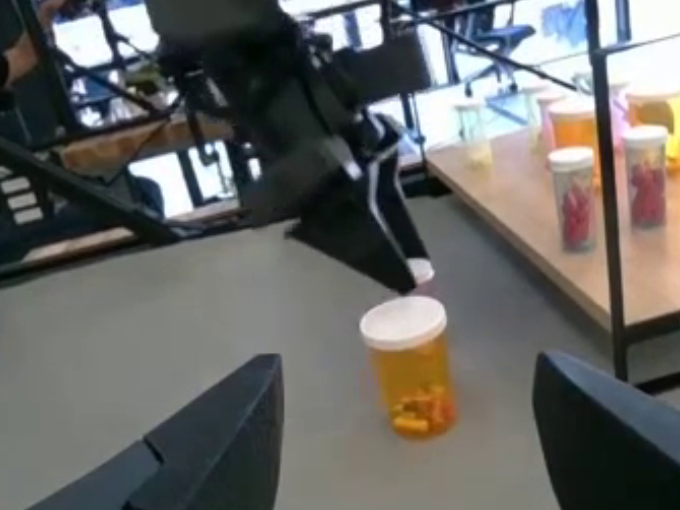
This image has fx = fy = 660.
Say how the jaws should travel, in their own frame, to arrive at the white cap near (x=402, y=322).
Right: 1.3 centimetres, down: 8.4 centimetres, forward: 21.5 centimetres.
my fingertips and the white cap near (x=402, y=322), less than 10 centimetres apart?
No.
